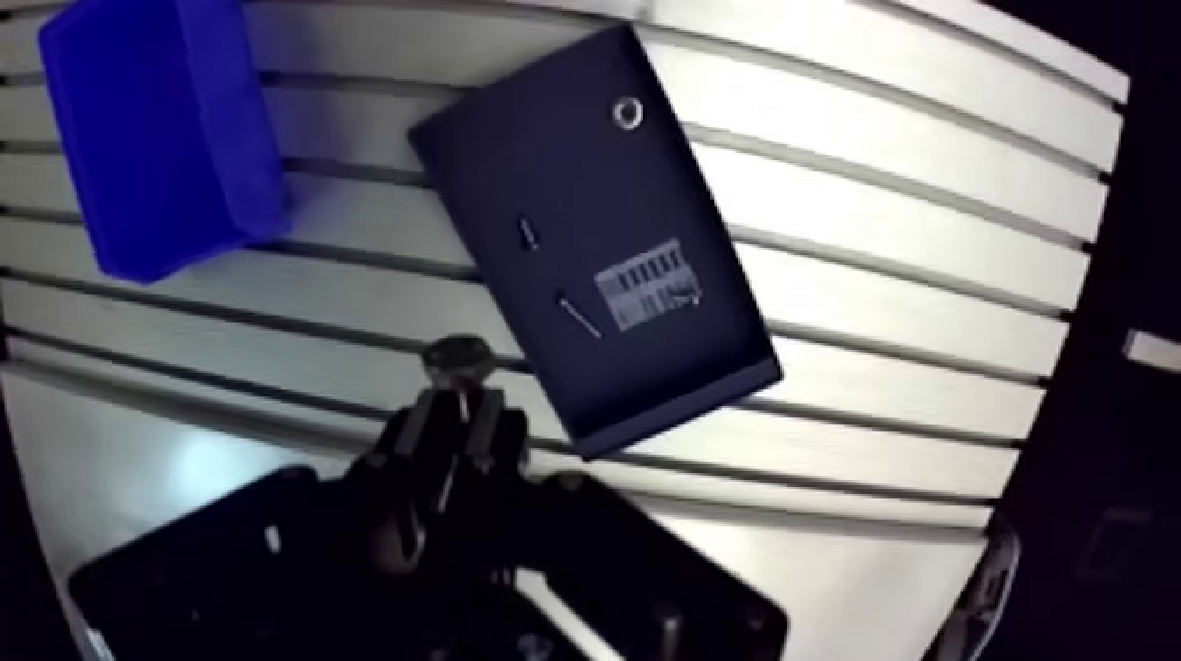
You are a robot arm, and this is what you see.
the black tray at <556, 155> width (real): 12.9 centimetres
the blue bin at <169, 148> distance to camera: 34.8 centimetres
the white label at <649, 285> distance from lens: 37.1 centimetres
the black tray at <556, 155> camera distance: 34.8 centimetres
